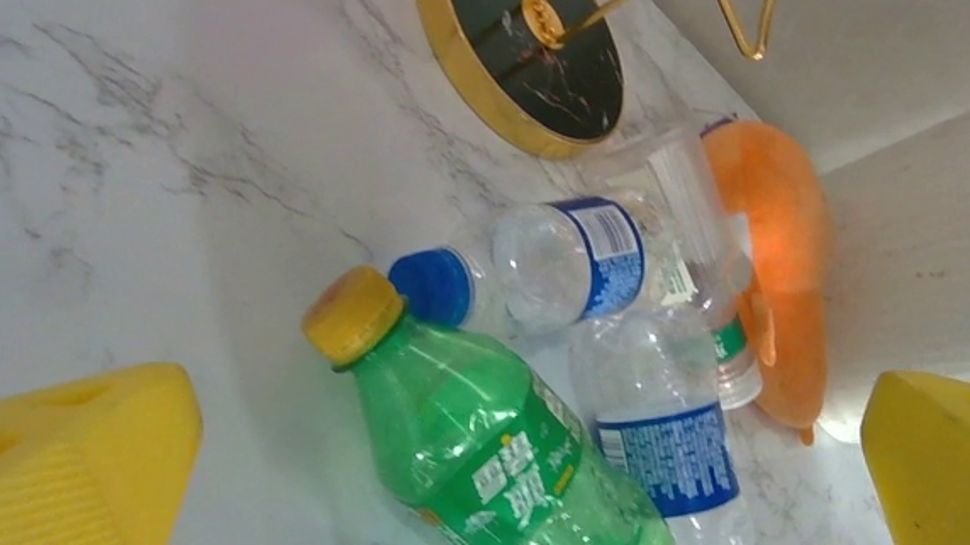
From the fingertips, the distance to the green bottle at 501,462 comes to 12.0cm.
